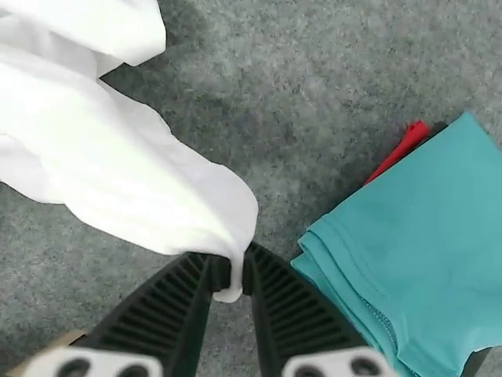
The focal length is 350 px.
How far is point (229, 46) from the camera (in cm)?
25.7
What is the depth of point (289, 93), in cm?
26.9
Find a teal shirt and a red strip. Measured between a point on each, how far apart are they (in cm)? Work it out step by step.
Teal shirt: at (416, 235), depth ≈ 24.4 cm
Red strip: at (396, 153), depth ≈ 27.9 cm
Gap across the image ≈ 6.0 cm
Depth gap = 27.9 - 24.4 = 3.5 cm
Total distance = sqrt(gap across the image^2 + depth gap^2) = sqrt(6.0^2 + 3.5^2) = 6.9 cm
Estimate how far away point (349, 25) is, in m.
0.272
